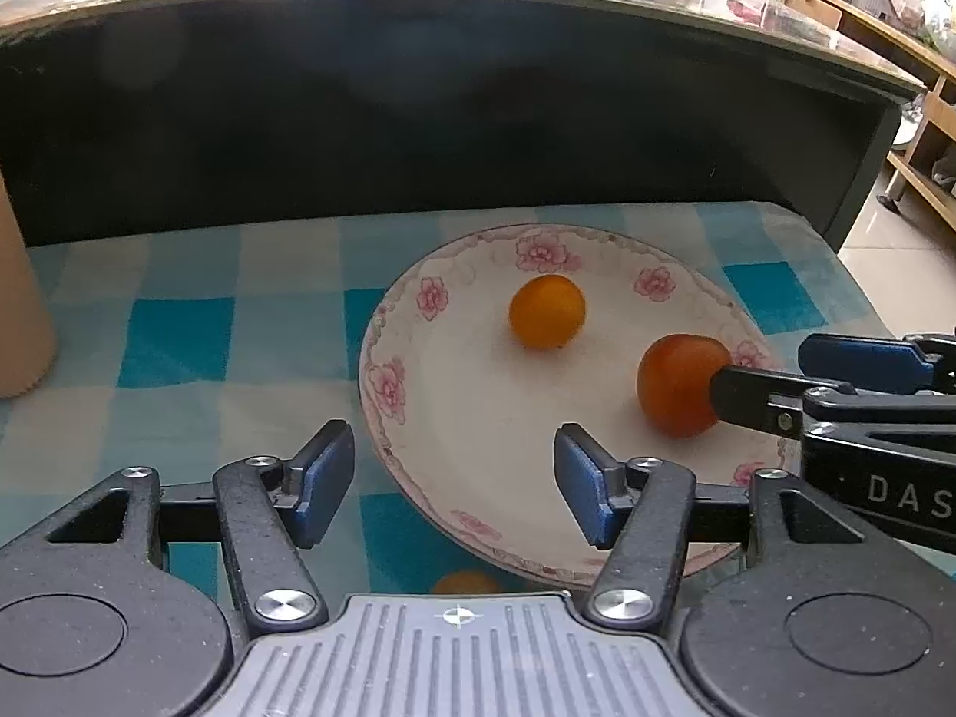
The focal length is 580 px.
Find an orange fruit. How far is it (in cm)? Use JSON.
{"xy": [546, 308], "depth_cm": 24.5}
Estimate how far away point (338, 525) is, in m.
0.201
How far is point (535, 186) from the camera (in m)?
0.331
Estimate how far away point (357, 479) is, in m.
0.216
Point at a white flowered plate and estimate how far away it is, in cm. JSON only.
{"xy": [465, 409], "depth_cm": 23.6}
